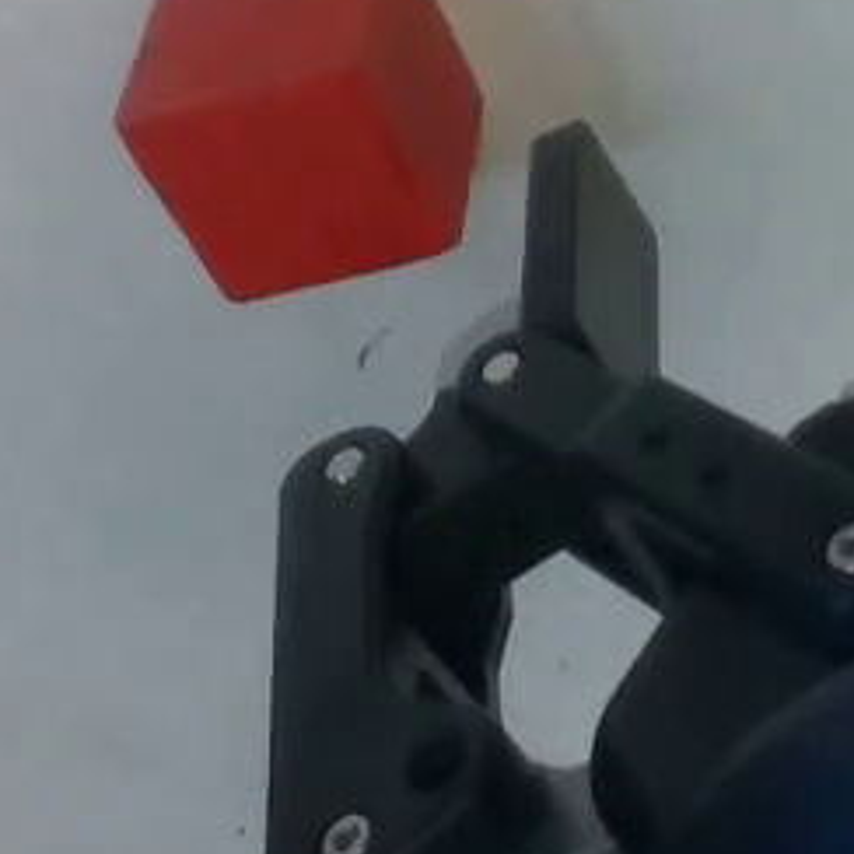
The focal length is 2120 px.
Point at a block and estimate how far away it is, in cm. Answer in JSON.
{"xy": [299, 110], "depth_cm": 38.4}
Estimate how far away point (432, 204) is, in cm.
40.1
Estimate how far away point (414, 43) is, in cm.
41.1
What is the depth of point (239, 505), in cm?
54.0
